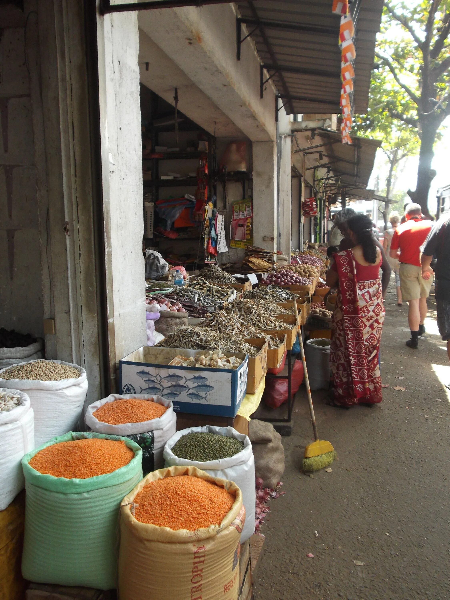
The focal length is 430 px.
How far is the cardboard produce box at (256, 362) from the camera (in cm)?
306.1
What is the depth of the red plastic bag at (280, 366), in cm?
436.3
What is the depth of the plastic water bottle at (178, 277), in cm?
558.8
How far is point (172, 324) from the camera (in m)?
4.051
